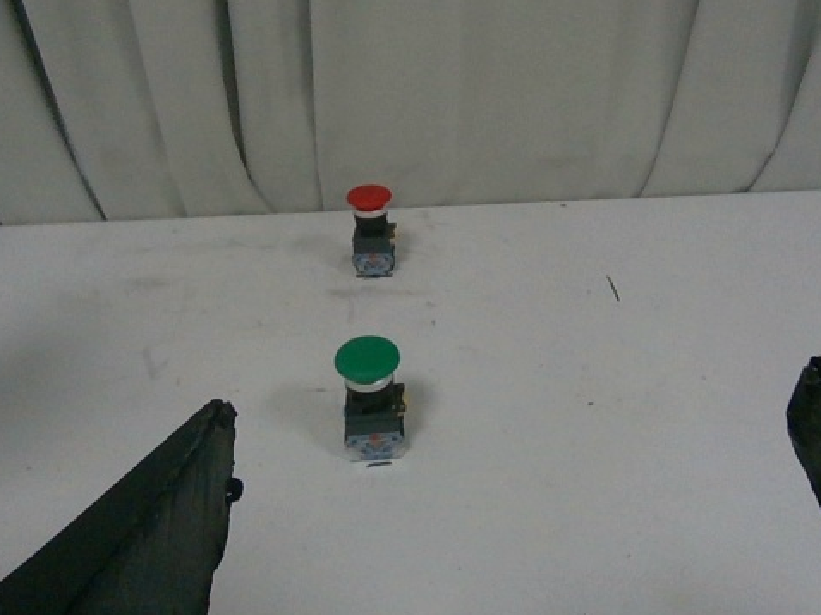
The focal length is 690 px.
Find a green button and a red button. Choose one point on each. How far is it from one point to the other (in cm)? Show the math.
Green button: at (368, 359), depth ≈ 39.1 cm
Red button: at (368, 198), depth ≈ 57.7 cm
Gap across the image ≈ 10.7 cm
Depth gap = 57.7 - 39.1 = 18.6 cm
Total distance = √(gap across the image² + depth gap²) = √(10.7² + 18.6²) = 21.5 cm
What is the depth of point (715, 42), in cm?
60.1
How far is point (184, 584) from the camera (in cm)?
8.7
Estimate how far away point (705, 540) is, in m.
0.373
